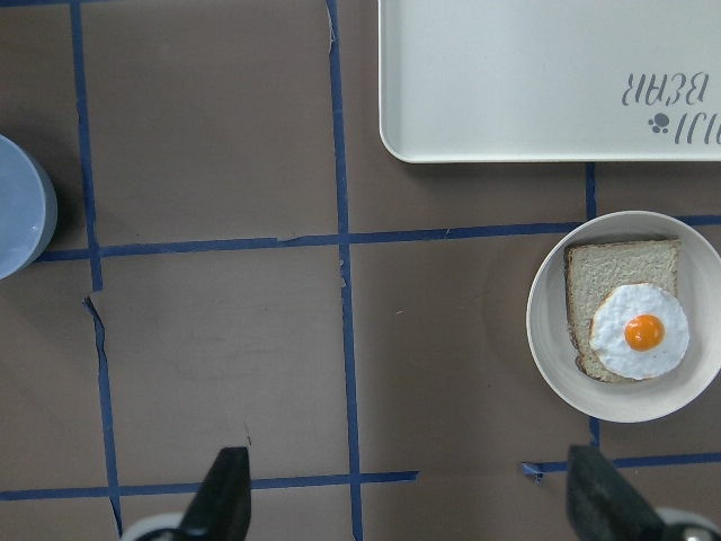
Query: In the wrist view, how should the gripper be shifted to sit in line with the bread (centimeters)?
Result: 20.3 cm to the right, 2.5 cm up
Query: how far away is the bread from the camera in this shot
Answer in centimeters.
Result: 48.6 cm
